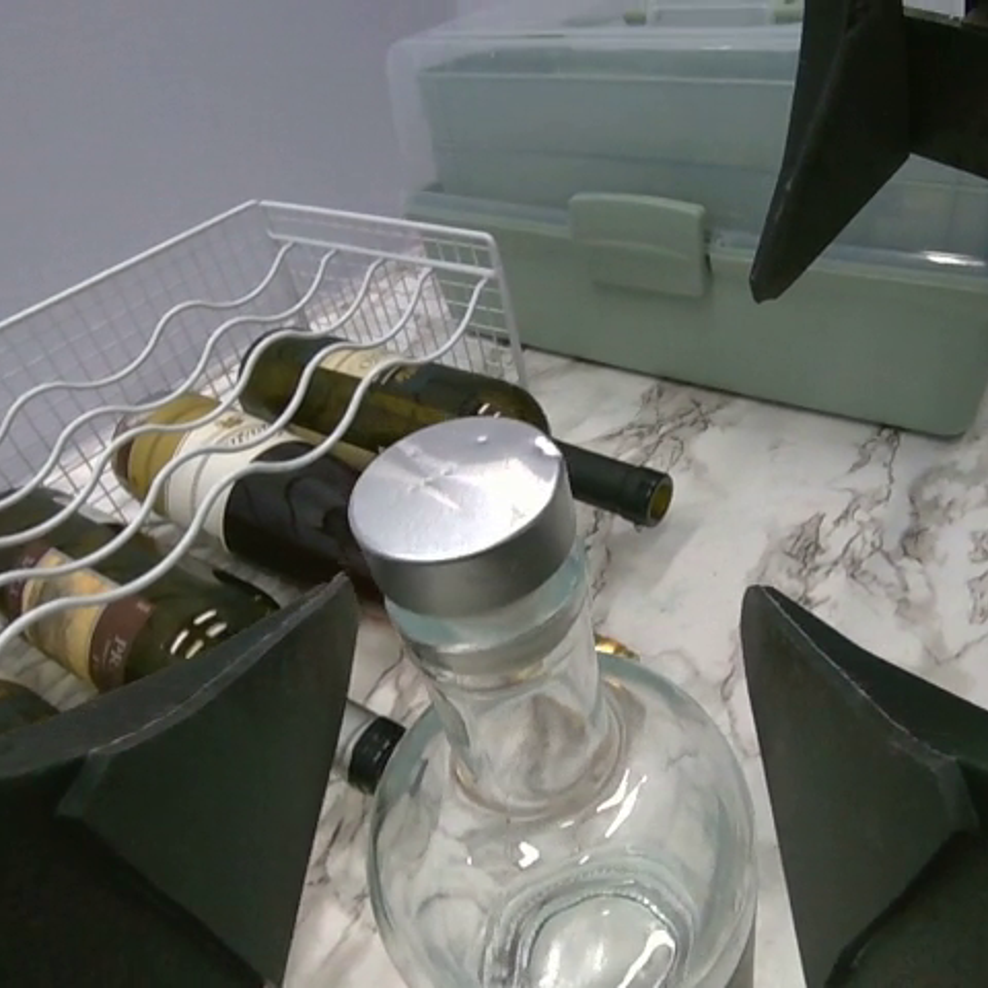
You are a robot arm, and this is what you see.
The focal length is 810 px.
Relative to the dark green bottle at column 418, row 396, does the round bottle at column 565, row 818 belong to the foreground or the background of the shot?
the foreground
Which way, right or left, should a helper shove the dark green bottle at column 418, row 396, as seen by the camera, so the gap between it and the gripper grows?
left
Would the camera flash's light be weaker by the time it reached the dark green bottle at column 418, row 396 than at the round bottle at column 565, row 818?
yes
